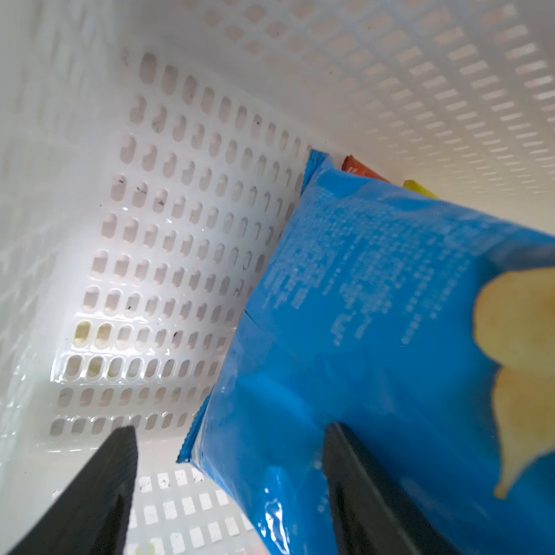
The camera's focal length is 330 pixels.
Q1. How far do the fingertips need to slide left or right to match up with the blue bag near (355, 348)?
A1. 1.5 in right

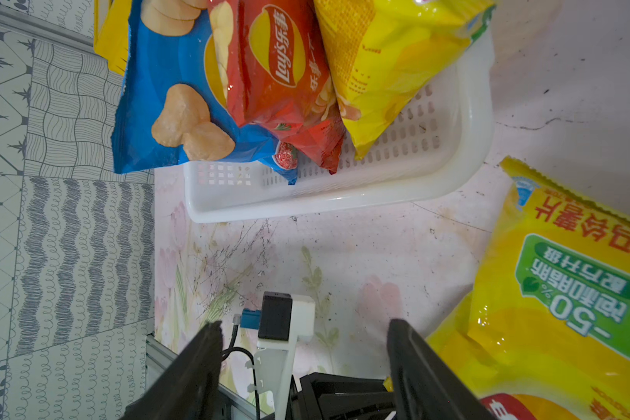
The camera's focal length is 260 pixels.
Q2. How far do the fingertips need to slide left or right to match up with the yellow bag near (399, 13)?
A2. 1.4 in right

